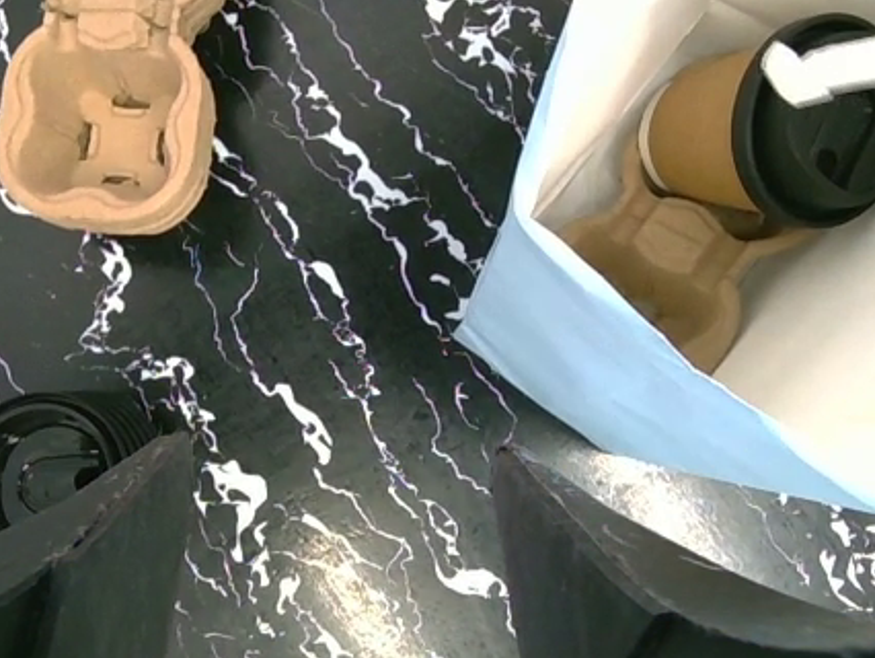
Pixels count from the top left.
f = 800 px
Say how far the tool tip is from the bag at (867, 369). ~191 millimetres
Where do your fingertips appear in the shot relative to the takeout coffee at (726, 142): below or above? below
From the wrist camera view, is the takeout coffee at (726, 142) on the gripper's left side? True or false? false
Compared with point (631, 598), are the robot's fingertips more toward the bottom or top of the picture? top
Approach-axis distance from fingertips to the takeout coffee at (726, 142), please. ~211 millimetres
